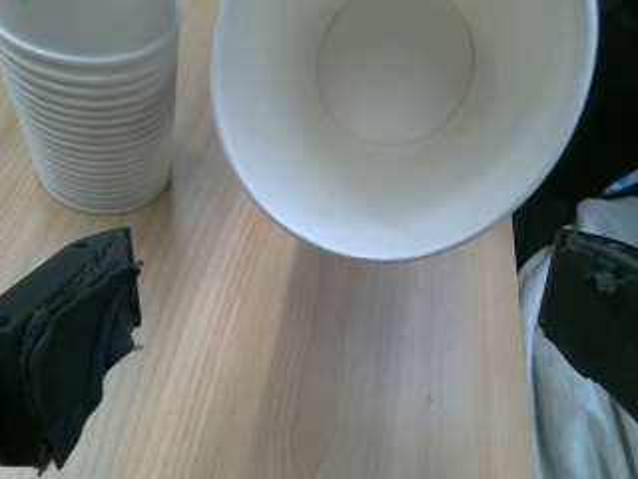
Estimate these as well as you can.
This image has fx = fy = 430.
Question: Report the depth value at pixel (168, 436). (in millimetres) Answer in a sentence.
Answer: The distance from the camera to pixel (168, 436) comes out to 190 mm.

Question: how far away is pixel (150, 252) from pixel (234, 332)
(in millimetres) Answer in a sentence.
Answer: The actual distance between pixel (234, 332) and pixel (150, 252) is close to 63 mm.

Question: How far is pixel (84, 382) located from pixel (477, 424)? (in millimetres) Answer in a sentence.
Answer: The distance separating pixel (84, 382) and pixel (477, 424) is roughly 224 mm.

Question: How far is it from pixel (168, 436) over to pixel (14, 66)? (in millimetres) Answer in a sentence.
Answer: The distance from pixel (168, 436) to pixel (14, 66) is 163 mm.

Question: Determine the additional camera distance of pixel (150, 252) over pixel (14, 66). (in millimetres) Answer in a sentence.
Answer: The offset in depth of pixel (150, 252) relative to pixel (14, 66) is 75 mm.

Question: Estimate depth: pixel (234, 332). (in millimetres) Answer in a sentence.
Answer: The estimated depth of pixel (234, 332) from the camera is 223 mm.

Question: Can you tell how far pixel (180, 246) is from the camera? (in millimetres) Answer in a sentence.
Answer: Pixel (180, 246) sits 236 mm from the camera.

